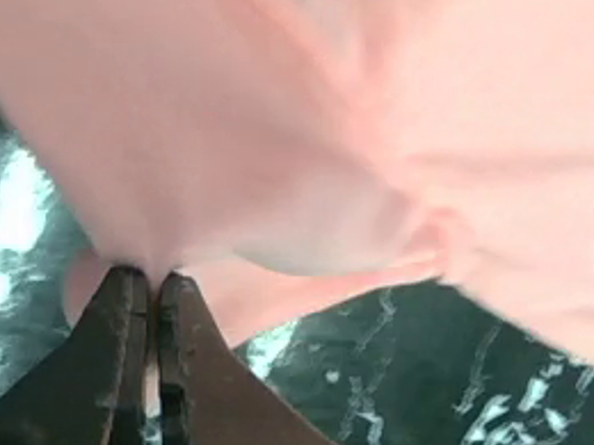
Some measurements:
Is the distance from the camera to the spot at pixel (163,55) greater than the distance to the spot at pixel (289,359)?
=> no
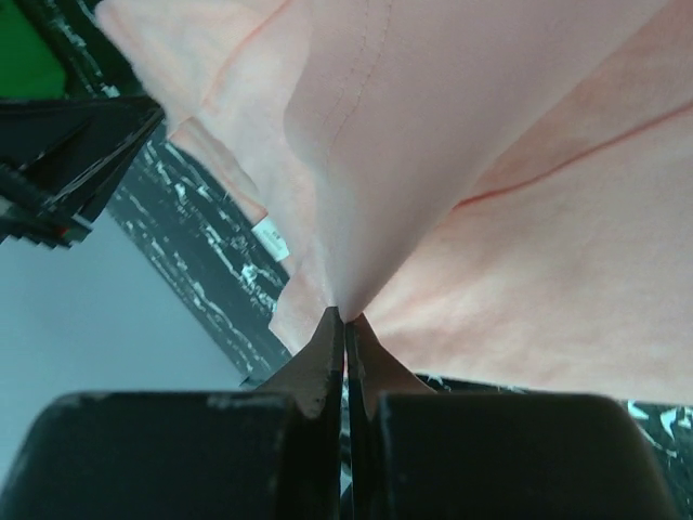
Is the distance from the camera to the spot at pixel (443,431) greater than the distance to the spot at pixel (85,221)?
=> no
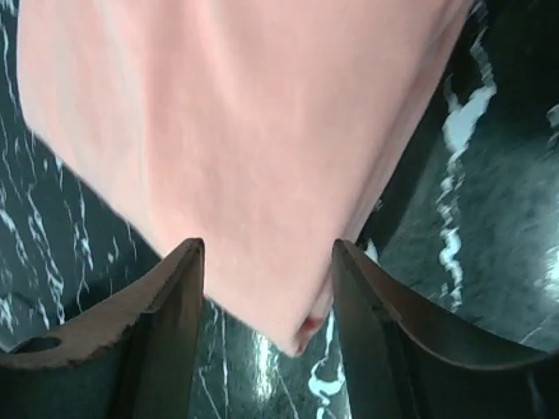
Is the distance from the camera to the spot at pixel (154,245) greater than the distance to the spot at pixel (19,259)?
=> no
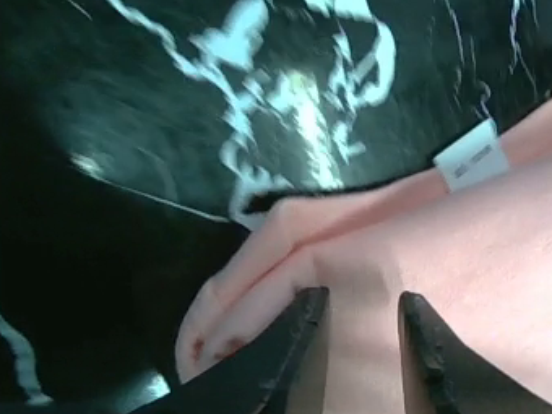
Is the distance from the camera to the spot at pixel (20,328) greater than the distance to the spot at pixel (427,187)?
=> no
